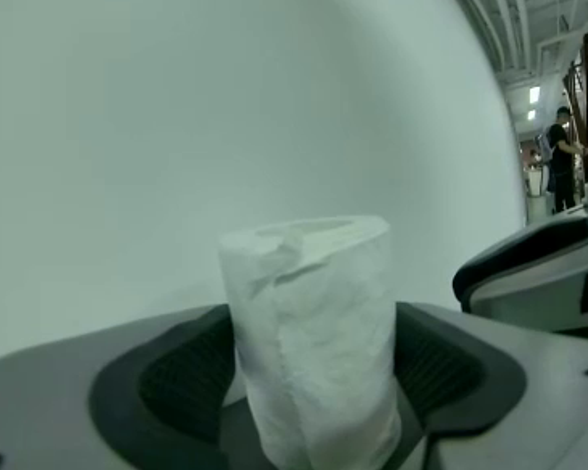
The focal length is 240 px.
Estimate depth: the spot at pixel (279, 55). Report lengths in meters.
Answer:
~0.159 m
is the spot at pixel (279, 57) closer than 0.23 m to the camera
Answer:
Yep
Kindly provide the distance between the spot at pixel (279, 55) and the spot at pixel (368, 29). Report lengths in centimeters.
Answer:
~19.0 cm
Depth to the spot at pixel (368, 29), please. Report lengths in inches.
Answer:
~9.5 in
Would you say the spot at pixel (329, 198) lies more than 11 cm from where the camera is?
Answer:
Yep
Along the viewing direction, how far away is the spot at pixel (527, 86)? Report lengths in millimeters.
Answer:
~2611 mm
